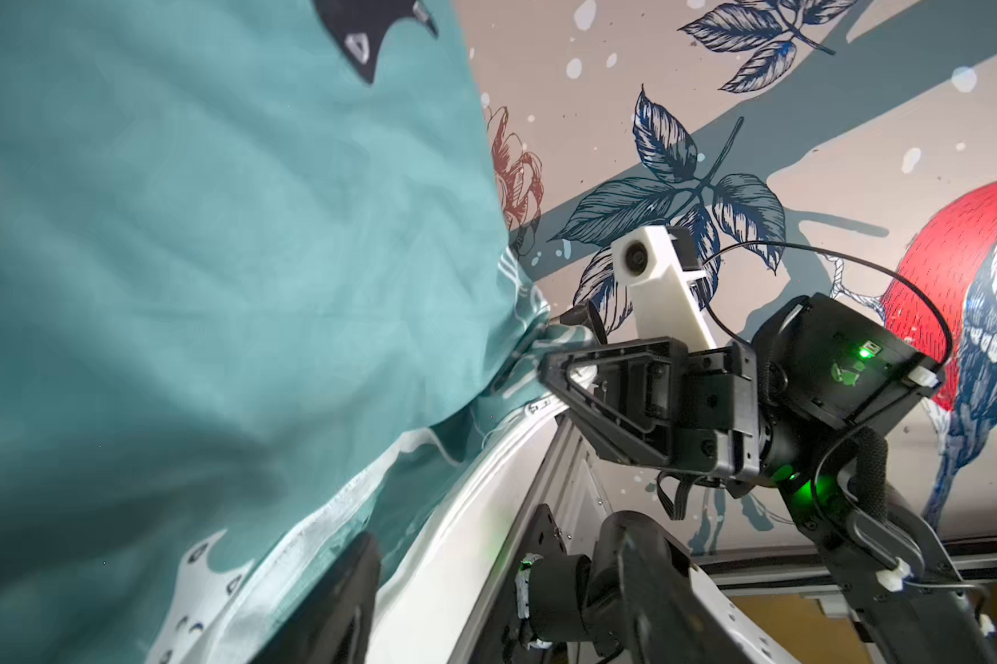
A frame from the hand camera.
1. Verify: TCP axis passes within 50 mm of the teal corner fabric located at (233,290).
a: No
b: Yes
a
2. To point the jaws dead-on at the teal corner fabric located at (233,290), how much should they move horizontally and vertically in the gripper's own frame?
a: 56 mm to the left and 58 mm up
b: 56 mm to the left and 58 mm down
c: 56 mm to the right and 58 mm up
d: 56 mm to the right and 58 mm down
a
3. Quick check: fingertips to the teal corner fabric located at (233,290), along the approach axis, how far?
14 mm
